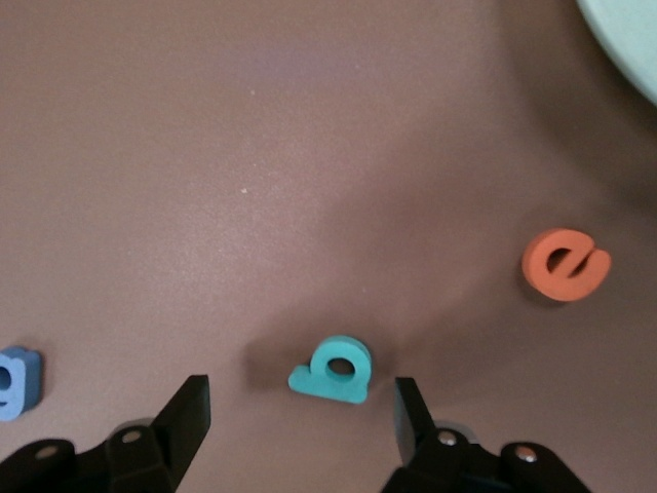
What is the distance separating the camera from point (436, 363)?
0.519 feet

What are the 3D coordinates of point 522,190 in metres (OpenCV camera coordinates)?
(0.070, -0.021, 0.145)

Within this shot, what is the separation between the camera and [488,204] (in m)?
0.148

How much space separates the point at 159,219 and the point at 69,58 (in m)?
0.078

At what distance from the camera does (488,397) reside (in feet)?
0.514

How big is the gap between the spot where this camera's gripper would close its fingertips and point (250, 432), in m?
0.034

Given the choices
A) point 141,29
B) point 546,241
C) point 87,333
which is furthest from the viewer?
point 87,333

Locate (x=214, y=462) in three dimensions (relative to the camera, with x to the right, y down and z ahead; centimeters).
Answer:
(-5.3, 9.7, 17.9)

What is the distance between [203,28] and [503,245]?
0.145 m

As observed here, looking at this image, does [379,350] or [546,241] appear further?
[379,350]

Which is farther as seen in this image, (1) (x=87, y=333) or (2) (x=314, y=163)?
(1) (x=87, y=333)

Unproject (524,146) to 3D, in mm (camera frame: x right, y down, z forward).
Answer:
(70, -37, 143)

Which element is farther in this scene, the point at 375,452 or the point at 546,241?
the point at 375,452

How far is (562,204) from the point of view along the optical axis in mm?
144

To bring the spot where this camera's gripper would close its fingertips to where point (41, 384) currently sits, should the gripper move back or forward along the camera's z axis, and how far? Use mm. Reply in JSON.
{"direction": "forward", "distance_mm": 25}

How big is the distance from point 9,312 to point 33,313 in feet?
0.042

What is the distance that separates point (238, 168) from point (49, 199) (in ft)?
0.298

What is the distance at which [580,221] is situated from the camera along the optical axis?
144 mm

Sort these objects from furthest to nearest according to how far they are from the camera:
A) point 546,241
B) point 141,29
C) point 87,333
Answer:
point 87,333 > point 141,29 > point 546,241

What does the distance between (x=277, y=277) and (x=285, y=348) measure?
0.030 m

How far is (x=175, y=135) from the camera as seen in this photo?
16.4 centimetres

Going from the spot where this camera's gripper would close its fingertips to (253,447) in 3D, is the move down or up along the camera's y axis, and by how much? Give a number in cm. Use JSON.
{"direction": "down", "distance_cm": 2.9}

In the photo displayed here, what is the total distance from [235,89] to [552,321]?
15.3cm

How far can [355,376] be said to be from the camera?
155 mm

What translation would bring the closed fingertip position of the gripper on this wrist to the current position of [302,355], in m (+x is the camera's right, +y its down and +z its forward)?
(-0.001, -0.015, 0.003)

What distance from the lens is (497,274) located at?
151 millimetres

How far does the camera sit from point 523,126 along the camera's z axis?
14.2cm
